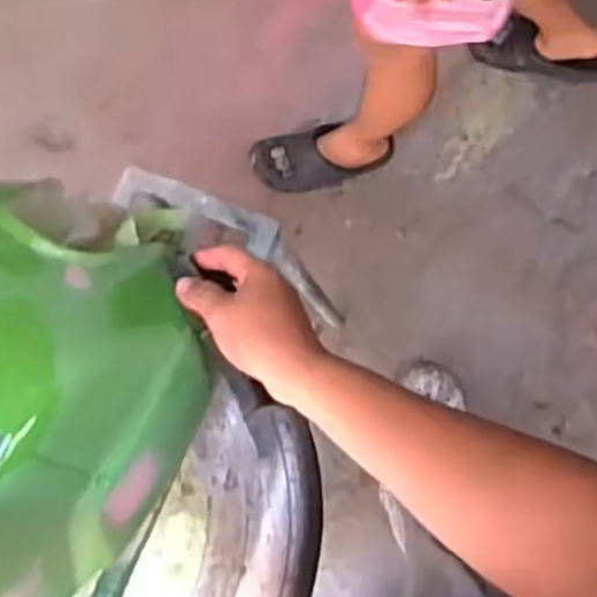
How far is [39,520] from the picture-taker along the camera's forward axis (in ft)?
2.001

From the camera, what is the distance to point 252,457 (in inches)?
29.90

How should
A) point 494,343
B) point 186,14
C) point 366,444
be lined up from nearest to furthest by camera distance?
point 366,444 → point 494,343 → point 186,14

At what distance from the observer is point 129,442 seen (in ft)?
2.093

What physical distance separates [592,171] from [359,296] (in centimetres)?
53.3

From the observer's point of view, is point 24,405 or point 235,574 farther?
point 235,574

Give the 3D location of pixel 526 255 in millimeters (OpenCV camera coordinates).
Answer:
(442, -82, 1565)

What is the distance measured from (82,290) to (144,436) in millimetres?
124

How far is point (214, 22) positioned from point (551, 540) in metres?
1.447

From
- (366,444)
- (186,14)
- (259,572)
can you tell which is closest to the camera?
(366,444)

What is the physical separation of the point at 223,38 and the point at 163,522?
0.952m

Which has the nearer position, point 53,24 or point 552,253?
point 552,253

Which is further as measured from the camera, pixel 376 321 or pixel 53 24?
pixel 53 24

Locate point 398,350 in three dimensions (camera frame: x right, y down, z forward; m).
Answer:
(0.189, 0.097, 1.549)

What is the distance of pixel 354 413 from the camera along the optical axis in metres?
0.559

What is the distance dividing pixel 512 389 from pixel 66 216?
1.018 m

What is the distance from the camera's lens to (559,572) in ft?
1.551

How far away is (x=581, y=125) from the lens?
1.615 metres

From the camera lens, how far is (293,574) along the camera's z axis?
2.437 ft

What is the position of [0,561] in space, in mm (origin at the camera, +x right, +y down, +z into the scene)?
(-203, 181, 600)

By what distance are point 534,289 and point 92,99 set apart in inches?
39.16

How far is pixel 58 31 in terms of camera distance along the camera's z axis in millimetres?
1759

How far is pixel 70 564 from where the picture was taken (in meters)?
0.676
